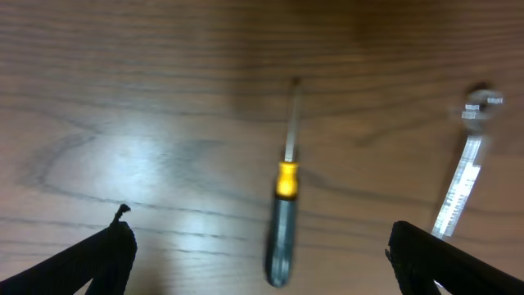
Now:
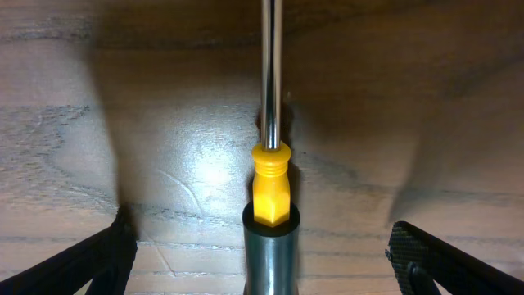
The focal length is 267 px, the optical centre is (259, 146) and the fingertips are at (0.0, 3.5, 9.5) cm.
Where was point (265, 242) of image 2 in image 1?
[283, 204]
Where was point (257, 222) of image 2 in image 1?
[279, 195]
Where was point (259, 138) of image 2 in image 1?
[280, 159]
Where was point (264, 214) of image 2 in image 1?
[283, 191]
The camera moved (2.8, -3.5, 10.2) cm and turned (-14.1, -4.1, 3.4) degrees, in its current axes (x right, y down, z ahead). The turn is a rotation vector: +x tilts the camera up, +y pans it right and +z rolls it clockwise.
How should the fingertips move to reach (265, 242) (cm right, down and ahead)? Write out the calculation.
Match in image 1: (283, 204)
Lens distortion: small
Without the rotation = (283, 204) rotated by (14.1, 4.1, -3.4) degrees = (303, 136)
Disparity in y = 136 - 242 = -106 px
Pixels from centre = 136 - 146 = -10 px
Depth = (focal length * move down - pixels from centre * move ahead) / disparity = (267 * (-3.5) - (-10) * 10.2) / (-106) = (-934.5 - (-102)) / (-106) = -832.5 / (-106) = 7.9 cm
Right of the camera = (x - centre x) * depth / focal length = (265 - 259) * 7.9 / 267 = 0.2 cm
Down from the camera = (y - centre y) * depth / focal length = (242 - 146) * 7.9 / 267 = 2.8 cm
From the fingertips = (right, down, depth) - fingertips = (0.2, 2.8, 7.9) - (0.0, 3.5, 9.5) = (0.2, -0.7, -1.6) cm
Between the fingers? maybe
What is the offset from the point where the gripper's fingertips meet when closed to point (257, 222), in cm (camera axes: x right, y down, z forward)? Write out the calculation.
Match in image 1: (279, 195)
Lens distortion: small
Without the rotation = (279, 195) rotated by (14.1, 4.1, -3.4) degrees = (299, 127)
Disparity in y = 127 - 222 = -95 px
Pixels from centre = 127 - 146 = -19 px
Depth = (focal length * move down - pixels from centre * move ahead) / disparity = (267 * (-3.5) - (-19) * 10.2) / (-95) = (-934.5 - (-193.8)) / (-95) = -740.7 / (-95) = 7.8 cm
Right of the camera = (x - centre x) * depth / focal length = (257 - 259) * 7.8 / 267 = -0.1 cm
Down from the camera = (y - centre y) * depth / focal length = (222 - 146) * 7.8 / 267 = 2.2 cm
From the fingertips = (right, down, depth) - fingertips = (-0.1, 2.2, 7.8) - (0.0, 3.5, 9.5) = (-0.1, -1.3, -1.7) cm
Between the fingers? no
